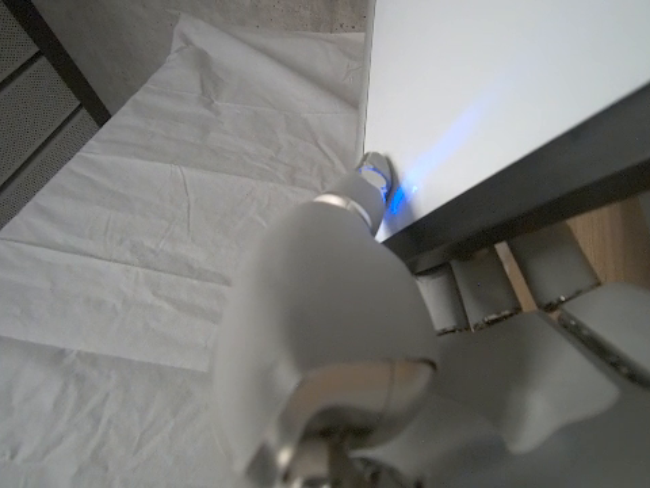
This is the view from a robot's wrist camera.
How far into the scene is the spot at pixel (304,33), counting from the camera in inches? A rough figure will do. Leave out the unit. 34
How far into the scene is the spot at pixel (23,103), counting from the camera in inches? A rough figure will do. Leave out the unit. 49
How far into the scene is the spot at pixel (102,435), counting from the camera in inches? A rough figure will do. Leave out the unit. 15
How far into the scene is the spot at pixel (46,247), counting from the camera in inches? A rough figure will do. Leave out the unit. 21
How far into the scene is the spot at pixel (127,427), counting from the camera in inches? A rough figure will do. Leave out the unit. 16
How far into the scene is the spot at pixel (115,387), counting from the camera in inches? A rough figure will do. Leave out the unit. 17
